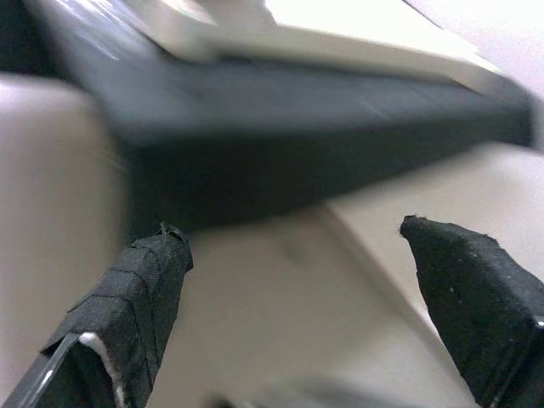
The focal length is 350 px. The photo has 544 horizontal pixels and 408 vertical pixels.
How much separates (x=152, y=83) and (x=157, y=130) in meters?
0.05

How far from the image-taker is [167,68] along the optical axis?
0.24 metres

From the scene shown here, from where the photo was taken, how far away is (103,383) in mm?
63

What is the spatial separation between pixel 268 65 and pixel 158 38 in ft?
0.30

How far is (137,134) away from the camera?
0.578ft

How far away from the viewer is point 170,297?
86 mm

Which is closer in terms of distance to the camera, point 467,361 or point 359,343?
point 467,361

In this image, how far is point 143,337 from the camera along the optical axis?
0.235ft

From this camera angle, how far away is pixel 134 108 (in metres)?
0.19

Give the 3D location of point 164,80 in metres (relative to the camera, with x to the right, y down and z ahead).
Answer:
(-0.072, -0.080, 0.223)

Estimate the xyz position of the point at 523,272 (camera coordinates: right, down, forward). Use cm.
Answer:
(4.8, 1.3, 6.7)

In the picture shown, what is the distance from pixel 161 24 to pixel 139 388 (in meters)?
0.28

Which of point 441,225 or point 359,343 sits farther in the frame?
point 359,343

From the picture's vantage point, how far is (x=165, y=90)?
0.21m

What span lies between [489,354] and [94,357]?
76 millimetres

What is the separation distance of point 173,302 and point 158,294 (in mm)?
13

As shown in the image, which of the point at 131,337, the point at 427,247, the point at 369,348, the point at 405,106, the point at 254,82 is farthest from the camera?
the point at 369,348

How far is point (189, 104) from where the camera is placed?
207 millimetres

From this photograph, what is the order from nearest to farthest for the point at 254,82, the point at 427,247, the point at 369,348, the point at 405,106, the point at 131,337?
the point at 131,337 → the point at 427,247 → the point at 254,82 → the point at 405,106 → the point at 369,348

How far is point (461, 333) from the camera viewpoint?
7.9 centimetres

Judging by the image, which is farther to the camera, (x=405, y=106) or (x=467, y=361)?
(x=405, y=106)

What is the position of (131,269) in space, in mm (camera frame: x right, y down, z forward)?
(-31, 14, 74)

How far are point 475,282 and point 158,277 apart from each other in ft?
0.22
